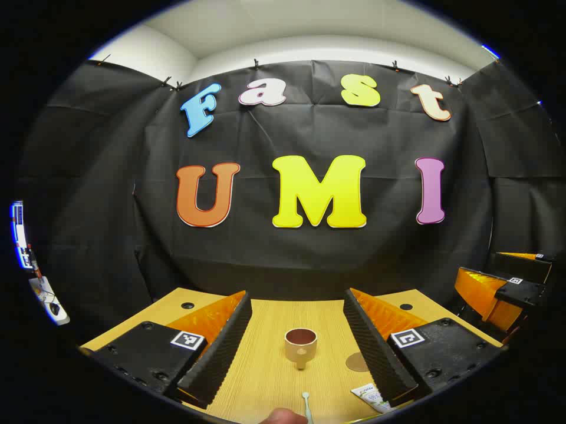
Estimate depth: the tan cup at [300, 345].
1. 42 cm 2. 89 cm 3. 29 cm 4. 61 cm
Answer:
3
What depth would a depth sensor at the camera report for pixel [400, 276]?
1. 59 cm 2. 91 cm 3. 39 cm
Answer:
1
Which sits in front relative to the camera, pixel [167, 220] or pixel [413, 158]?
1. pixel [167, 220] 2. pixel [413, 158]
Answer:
2
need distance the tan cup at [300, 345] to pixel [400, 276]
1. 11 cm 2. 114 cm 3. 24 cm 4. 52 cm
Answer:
4
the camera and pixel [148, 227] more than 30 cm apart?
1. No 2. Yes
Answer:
2
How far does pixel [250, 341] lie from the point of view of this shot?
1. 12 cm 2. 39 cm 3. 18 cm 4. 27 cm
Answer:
2
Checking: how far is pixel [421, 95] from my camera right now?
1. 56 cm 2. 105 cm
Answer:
1
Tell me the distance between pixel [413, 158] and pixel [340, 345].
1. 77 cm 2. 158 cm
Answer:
1
